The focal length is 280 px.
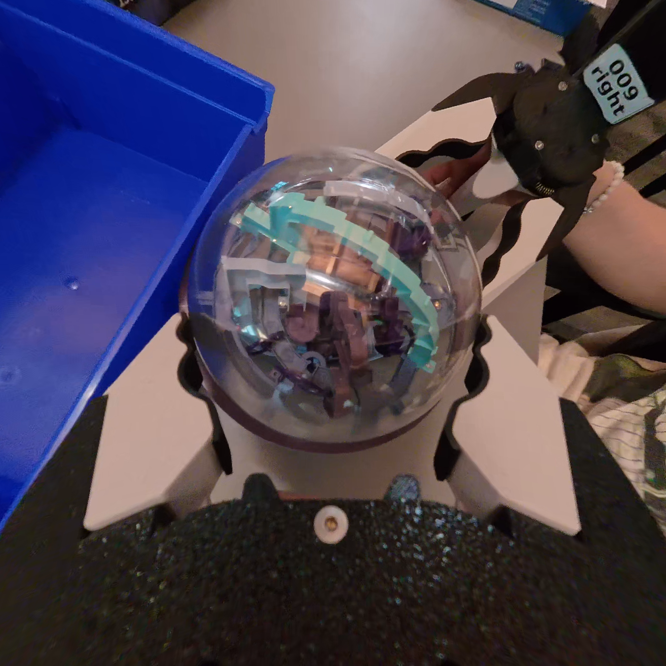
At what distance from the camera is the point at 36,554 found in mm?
49

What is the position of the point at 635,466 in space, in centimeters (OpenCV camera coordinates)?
(27.0, 11.9, 24.9)

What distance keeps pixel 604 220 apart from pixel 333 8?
41.5 centimetres

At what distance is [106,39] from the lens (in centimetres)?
17.6

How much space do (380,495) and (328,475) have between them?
45 millimetres

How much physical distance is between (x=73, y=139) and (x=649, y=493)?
0.580 meters

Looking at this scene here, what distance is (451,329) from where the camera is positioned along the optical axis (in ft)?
0.381

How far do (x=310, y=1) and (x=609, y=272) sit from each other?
0.493 m

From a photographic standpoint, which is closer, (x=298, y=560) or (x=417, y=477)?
(x=298, y=560)

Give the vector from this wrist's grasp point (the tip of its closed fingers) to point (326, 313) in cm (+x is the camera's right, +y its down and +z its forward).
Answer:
(-0.2, 0.7, -4.5)

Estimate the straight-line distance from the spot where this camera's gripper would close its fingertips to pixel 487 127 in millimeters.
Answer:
155

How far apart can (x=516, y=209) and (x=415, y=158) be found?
77 mm

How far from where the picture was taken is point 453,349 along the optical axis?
118mm

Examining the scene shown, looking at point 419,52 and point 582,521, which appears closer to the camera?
point 582,521

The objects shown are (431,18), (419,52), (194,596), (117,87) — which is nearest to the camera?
(194,596)

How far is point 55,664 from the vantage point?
38mm

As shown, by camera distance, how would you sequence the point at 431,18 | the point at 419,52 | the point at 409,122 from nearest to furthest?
1. the point at 409,122
2. the point at 419,52
3. the point at 431,18

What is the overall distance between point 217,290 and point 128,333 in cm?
4.7

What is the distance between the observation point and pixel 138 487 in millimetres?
59

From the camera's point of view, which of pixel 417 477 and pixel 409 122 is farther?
pixel 409 122

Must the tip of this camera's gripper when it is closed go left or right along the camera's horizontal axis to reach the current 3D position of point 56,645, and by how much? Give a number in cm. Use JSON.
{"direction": "left", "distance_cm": 4.0}

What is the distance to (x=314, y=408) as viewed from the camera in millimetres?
114

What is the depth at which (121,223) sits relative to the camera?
0.764 feet

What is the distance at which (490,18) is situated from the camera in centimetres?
42.4

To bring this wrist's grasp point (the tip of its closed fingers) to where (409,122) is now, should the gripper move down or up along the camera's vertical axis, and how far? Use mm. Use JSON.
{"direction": "up", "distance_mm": 236}

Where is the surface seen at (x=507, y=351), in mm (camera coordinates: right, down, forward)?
(62, 6, 100)

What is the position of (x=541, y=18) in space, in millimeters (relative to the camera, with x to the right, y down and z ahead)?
(329, -497, 441)
